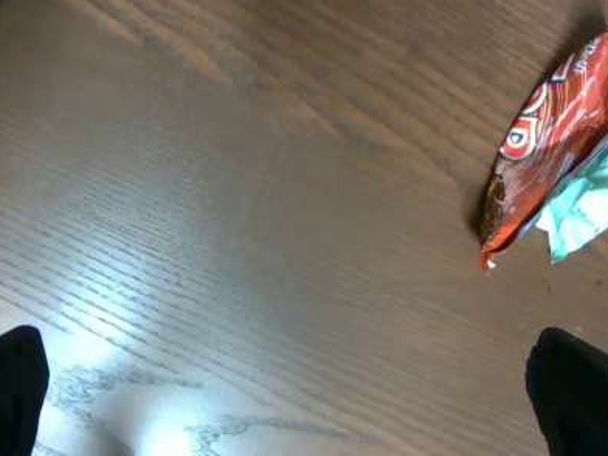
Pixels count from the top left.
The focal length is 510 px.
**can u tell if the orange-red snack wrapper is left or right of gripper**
right

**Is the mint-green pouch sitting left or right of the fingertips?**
right

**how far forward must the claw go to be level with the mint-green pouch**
approximately 195 millimetres

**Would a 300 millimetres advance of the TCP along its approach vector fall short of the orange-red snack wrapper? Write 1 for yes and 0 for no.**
0

